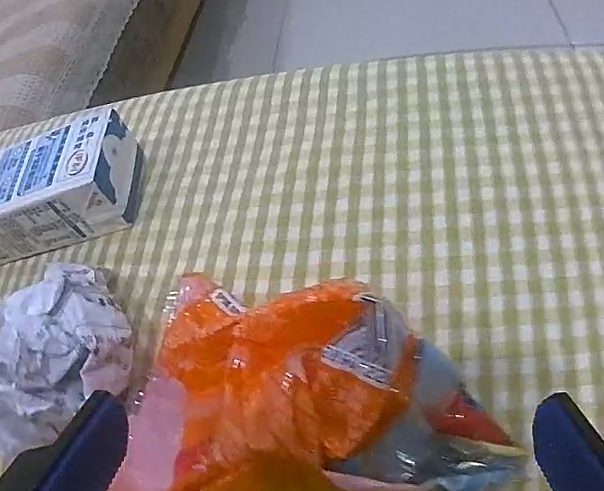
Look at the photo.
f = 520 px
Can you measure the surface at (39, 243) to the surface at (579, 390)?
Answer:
Roughly 10.0 inches.
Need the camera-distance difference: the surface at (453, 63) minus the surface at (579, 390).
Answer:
Roughly 3.8 inches farther from the camera.
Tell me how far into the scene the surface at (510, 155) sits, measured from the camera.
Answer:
It's 8.3 inches away.
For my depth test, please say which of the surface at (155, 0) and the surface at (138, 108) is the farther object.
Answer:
The farther one is the surface at (155, 0).
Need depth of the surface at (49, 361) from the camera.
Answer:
The camera is 6.5 inches from the surface at (49, 361).
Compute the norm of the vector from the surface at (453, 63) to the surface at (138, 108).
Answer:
Straight line: 7.3 inches.
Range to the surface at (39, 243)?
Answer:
About 9.7 inches from the camera.
